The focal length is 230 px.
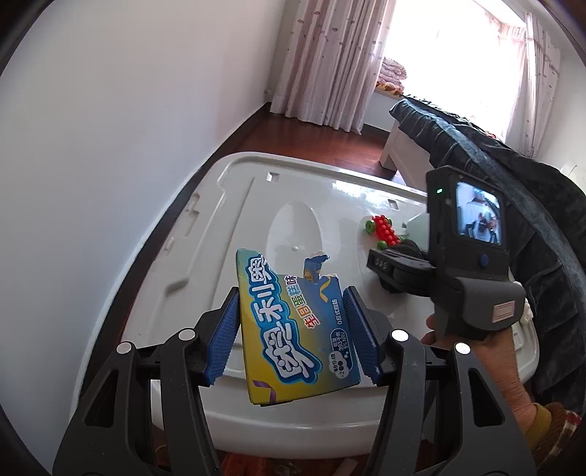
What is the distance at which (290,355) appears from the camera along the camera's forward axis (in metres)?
0.090

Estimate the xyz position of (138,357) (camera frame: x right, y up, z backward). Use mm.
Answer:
(-59, -45, -61)

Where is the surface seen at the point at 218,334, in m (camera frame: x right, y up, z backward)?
(-0.029, -0.037, -0.078)

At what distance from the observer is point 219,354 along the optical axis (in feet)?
0.243

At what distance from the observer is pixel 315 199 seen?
0.347 m

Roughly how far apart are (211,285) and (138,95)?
47.7 centimetres

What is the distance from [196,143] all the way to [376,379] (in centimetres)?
87.9

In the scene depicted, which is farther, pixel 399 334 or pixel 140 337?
pixel 140 337

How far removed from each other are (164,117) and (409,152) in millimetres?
1110

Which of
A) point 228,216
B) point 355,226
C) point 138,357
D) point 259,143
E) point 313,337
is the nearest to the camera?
point 138,357

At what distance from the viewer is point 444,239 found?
12.0 cm

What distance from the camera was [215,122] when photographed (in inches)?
32.99

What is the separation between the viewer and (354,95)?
4.943 ft

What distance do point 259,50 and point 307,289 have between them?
4.911ft

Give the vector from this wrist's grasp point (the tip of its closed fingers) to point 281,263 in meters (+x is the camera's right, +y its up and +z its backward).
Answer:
(-0.014, 0.007, -0.120)

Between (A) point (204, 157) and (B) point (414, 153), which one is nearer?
(A) point (204, 157)

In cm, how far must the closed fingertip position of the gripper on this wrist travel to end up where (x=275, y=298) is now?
2.6

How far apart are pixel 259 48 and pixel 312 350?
153.1 cm

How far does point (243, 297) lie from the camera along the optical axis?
4.09 inches

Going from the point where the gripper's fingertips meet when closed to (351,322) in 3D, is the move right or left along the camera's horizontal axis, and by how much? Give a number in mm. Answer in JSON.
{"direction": "right", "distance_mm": 27}

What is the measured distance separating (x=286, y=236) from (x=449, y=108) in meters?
2.625

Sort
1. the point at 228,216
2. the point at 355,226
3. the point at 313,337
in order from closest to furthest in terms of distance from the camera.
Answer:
the point at 313,337 < the point at 228,216 < the point at 355,226

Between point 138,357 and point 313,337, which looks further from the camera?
point 313,337

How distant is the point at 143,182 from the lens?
0.482 m

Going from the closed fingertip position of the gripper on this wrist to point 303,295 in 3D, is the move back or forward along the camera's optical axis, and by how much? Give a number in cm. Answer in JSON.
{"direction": "back", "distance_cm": 2.0}

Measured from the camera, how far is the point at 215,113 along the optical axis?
2.633 feet

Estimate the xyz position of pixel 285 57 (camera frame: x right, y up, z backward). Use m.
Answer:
(-0.071, 1.424, -1.348)
